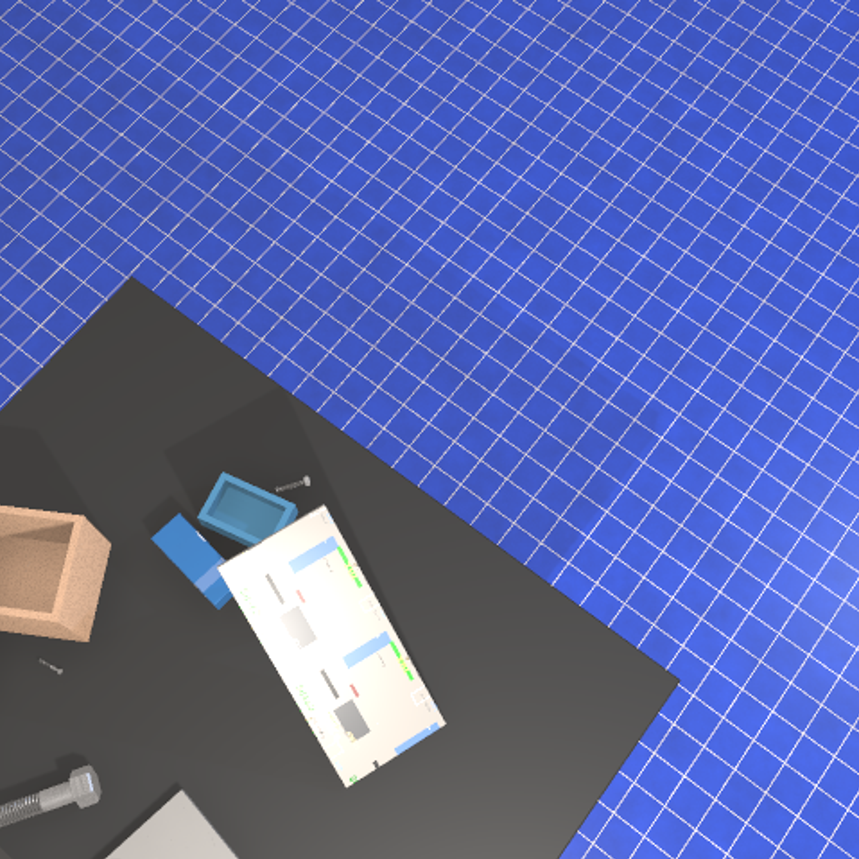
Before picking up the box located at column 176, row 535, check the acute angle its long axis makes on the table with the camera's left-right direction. 45 degrees.
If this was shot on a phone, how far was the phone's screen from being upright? 69 degrees.
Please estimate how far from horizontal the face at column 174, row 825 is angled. 0 degrees.
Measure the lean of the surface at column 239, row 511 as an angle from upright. 90 degrees.
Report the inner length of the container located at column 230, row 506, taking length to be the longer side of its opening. 7.1 centimetres.
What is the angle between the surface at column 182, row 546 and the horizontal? 0 degrees.
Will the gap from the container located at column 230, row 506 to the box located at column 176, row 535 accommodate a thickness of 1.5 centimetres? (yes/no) No.
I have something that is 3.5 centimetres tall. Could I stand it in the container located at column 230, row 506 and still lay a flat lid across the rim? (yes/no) No.
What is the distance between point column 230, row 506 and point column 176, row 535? 6.4 centimetres.
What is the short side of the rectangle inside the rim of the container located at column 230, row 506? 4.1 centimetres.
